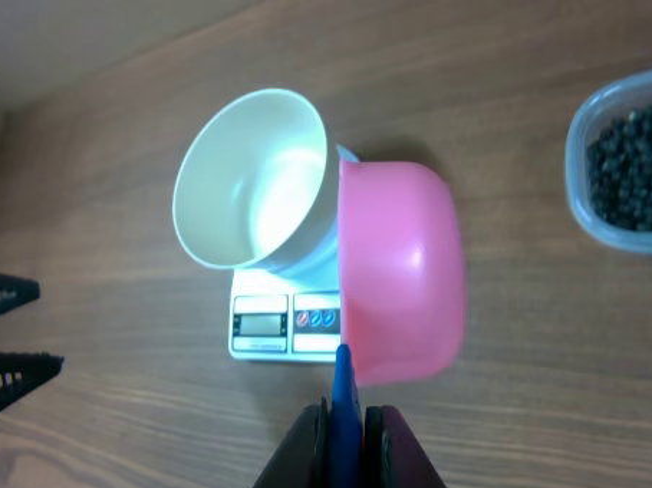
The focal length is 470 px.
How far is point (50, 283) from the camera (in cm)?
68.5
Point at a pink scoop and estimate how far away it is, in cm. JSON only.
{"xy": [401, 246], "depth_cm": 11.6}
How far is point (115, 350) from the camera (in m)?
0.57
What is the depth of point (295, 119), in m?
0.43
